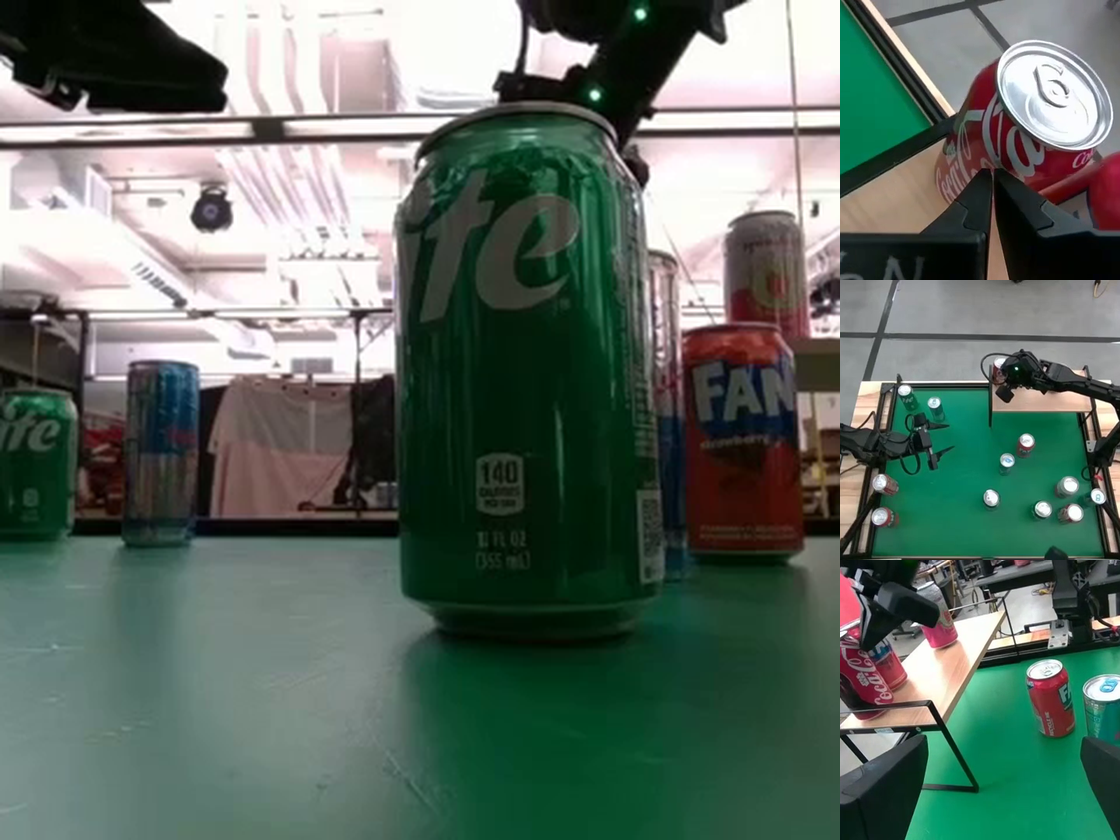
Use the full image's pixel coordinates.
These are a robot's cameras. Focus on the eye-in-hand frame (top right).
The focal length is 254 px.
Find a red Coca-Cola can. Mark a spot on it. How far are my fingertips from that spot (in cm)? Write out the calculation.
Where the fingertips would meet: pixel (997, 181), depth: about 10.9 cm
Red Coca-Cola can: pixel (1028, 133), depth: about 9.5 cm
Ahead = object depth - fingertip depth = 9.5 - 10.9 = -1.4 cm
Right of the fingertips: about 1.0 cm
Down from the fingertips: about -2.0 cm
Distance = sqrt(ahead^2 + right^2 + down^2) = sqrt((-1.4)^2 + 1.0^2 + (-2.0)^2) = 2.6 cm
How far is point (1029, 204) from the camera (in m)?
0.07
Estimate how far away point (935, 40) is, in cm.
156.1
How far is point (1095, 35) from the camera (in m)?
2.09
